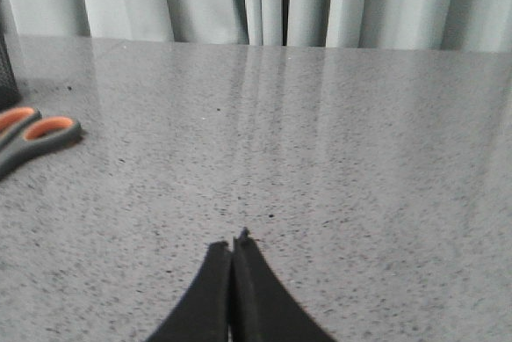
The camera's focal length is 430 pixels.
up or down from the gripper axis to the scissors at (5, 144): Down
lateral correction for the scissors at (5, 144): Left
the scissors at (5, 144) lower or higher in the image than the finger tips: Higher
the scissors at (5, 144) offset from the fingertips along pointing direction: 21.2 cm
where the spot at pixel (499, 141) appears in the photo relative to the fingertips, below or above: Above
